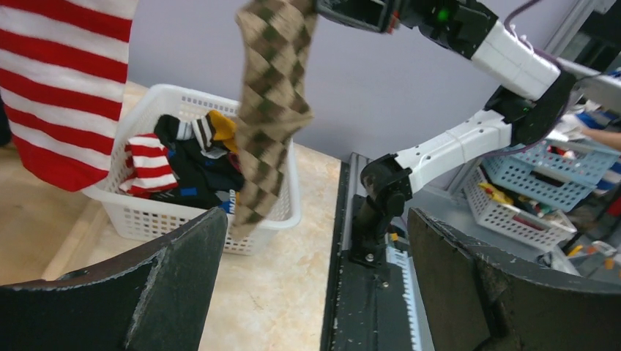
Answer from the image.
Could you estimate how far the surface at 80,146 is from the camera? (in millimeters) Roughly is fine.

Around 245 mm.

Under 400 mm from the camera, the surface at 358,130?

nope

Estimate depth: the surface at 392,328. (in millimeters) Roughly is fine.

449 mm, roughly.

